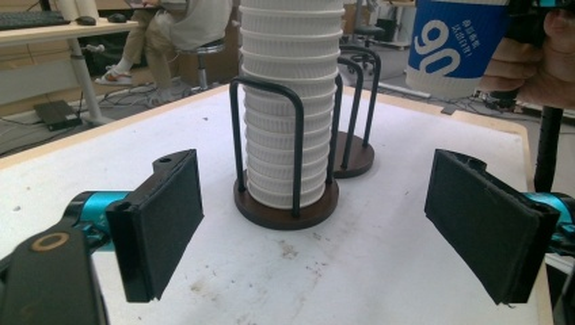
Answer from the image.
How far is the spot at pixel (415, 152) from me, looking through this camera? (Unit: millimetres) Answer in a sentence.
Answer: From the lens, the spot at pixel (415, 152) is about 403 mm away.
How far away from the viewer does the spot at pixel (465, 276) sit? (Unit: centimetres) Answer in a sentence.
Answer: Along the camera's viewing axis, the spot at pixel (465, 276) is 22.9 cm out.
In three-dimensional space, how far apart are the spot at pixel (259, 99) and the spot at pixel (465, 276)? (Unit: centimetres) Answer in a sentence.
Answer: The real-world distance between the spot at pixel (259, 99) and the spot at pixel (465, 276) is approximately 21.2 cm.
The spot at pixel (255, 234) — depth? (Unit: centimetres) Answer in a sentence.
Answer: Looking through the camera, the spot at pixel (255, 234) is about 26.1 cm away.
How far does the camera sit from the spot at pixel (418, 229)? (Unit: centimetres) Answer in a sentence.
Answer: The spot at pixel (418, 229) appears at a camera distance of 27.3 cm.
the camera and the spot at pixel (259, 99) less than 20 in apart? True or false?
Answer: true
